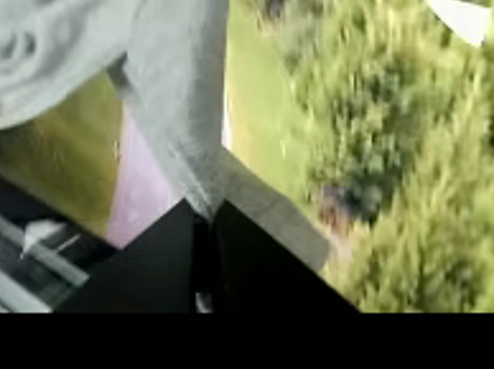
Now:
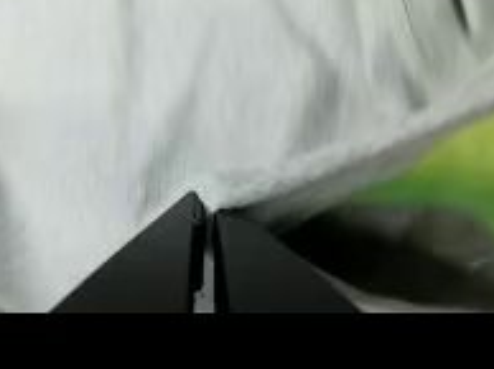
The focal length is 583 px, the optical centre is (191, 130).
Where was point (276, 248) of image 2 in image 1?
on the gripper
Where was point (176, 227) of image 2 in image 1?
on the gripper
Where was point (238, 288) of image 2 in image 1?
on the gripper
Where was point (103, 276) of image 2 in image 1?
on the gripper
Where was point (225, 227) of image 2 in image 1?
on the gripper
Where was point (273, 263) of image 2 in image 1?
on the gripper
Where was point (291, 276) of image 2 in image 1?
on the gripper
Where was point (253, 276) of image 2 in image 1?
on the gripper
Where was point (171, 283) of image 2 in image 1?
on the gripper
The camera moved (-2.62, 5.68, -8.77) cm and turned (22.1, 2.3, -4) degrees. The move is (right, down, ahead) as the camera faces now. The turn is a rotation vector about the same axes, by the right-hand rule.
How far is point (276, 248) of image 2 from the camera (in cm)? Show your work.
In image 1: it moves with the camera, so can't triangulate
Estimated depth ≈ 12.0 cm
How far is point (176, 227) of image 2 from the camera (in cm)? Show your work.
In image 1: it moves with the camera, so can't triangulate
Estimated depth ≈ 13.9 cm
